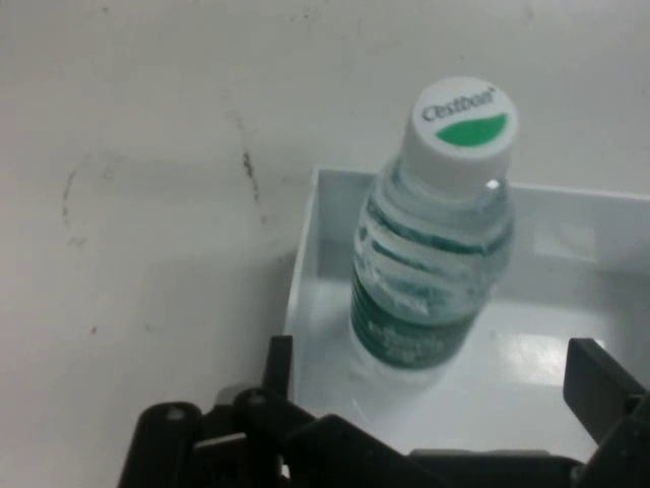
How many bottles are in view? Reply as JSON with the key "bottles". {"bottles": 1}
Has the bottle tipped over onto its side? No, the bottle is standing upright.
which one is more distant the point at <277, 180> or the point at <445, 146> the point at <277, 180>
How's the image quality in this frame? It's a bit soft and grainy, with a slight blur overall.
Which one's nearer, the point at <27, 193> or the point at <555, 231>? the point at <555, 231>
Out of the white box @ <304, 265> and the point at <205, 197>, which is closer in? the white box @ <304, 265>
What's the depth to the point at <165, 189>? roughly 39.9 centimetres
